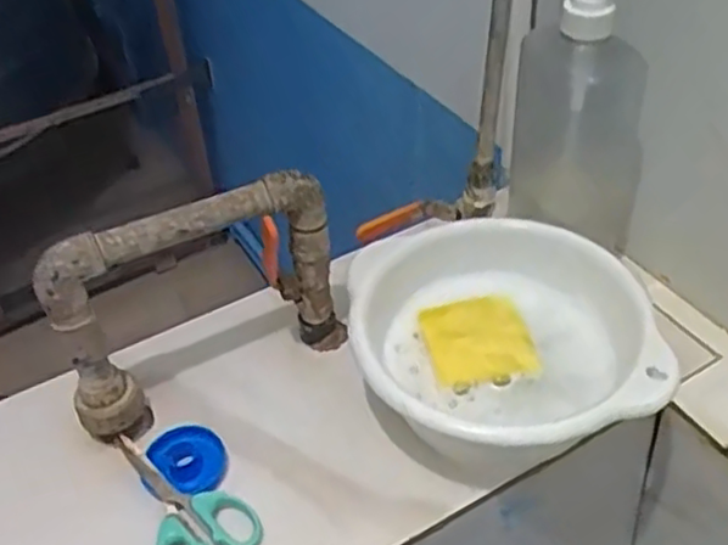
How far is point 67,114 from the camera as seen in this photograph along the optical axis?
1.598m

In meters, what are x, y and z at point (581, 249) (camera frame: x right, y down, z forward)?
(0.159, -0.016, 0.577)

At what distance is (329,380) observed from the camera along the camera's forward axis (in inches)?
24.26

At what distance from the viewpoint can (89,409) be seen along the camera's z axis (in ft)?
1.822

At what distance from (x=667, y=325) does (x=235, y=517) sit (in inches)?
14.03

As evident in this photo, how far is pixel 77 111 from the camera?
5.275ft

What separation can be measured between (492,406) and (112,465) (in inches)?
10.76

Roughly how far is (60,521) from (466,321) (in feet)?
1.045

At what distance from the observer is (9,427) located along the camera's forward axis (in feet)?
1.943

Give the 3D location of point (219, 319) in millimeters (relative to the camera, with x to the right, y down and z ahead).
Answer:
(-121, 39, 672)

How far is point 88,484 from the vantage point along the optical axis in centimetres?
56.7

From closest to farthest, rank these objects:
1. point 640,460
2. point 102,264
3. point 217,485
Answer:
point 102,264, point 217,485, point 640,460

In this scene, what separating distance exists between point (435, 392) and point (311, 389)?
0.347 ft

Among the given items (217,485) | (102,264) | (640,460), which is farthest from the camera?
(640,460)

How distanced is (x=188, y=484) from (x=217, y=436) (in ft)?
0.130

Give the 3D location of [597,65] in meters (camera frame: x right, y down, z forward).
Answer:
(0.164, -0.146, 0.555)

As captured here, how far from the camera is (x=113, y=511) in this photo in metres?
0.552

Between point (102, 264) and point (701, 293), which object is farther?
point (701, 293)

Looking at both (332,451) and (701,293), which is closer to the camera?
(332,451)

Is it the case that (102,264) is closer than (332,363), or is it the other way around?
(102,264)

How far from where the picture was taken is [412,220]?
0.662 m

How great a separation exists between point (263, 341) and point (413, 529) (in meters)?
0.206

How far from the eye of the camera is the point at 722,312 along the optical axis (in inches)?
24.52
